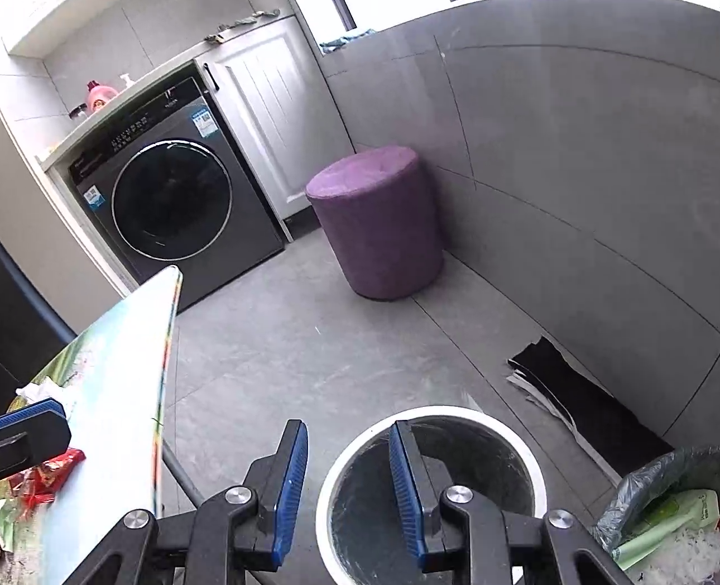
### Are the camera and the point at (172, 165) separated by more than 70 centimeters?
yep

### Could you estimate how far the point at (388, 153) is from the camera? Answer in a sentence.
Relative to the camera, the point at (388, 153) sits at a depth of 90.4 centimeters.

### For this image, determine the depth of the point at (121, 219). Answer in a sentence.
Looking through the camera, the point at (121, 219) is about 107.8 centimeters away.

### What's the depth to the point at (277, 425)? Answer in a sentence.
The range from the camera to the point at (277, 425) is 76.9 centimeters.

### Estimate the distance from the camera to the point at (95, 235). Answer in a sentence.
The point at (95, 235) is at a depth of 107.9 centimeters.

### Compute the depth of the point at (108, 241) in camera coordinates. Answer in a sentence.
The depth of the point at (108, 241) is 112.2 centimeters.

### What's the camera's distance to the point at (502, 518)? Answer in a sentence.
The camera sees the point at (502, 518) at a depth of 6.5 centimeters.

